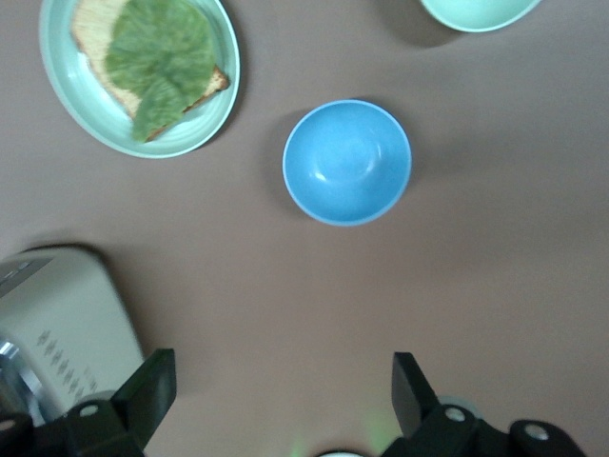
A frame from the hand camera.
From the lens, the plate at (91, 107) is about 40.1 cm away.
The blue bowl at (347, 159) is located 30.8 cm from the end effector's fingertips.
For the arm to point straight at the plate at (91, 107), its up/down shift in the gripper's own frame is 17.8 cm up.
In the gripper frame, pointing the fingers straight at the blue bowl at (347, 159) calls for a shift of 5.7 cm right and 12.3 cm up.
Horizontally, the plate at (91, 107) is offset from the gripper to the left.
